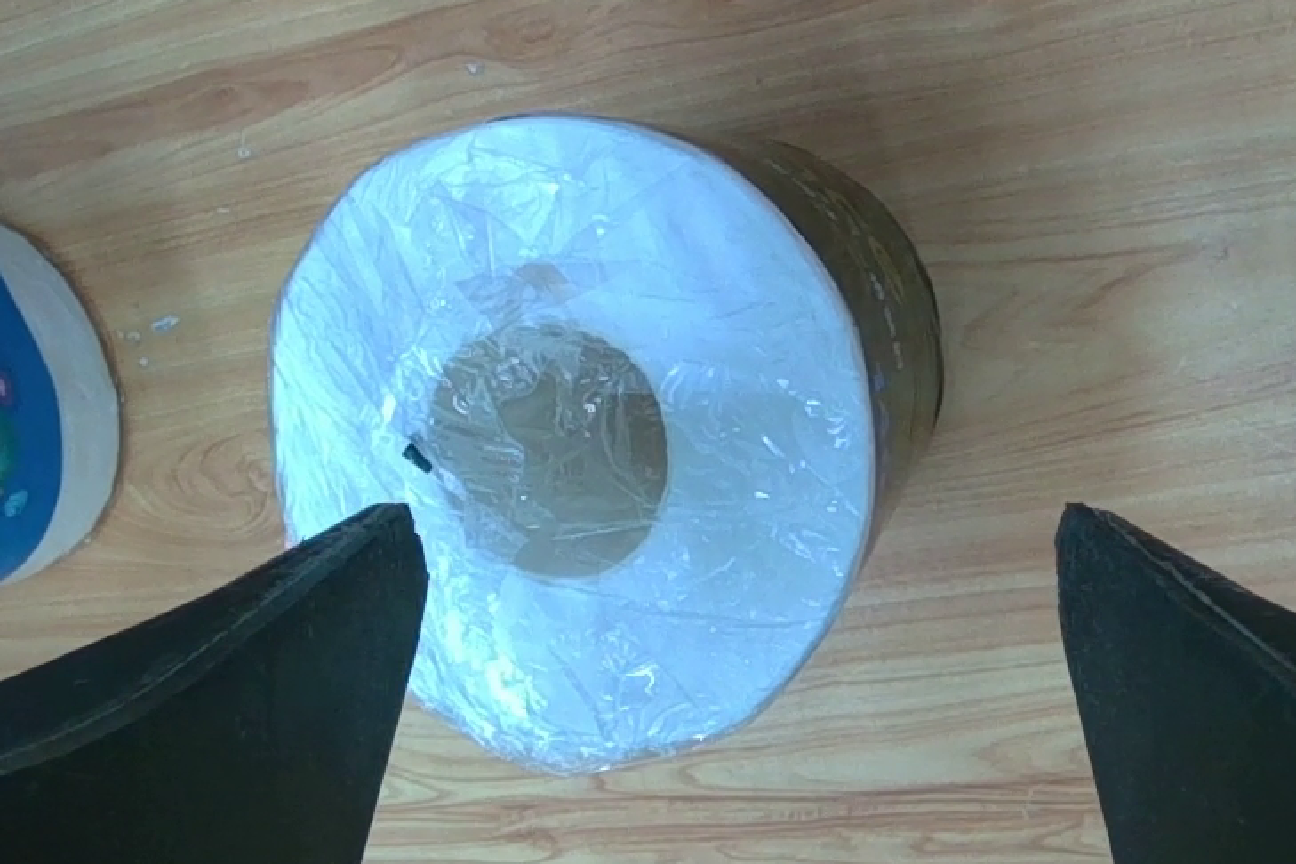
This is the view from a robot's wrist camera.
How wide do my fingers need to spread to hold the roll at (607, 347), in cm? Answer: around 10 cm
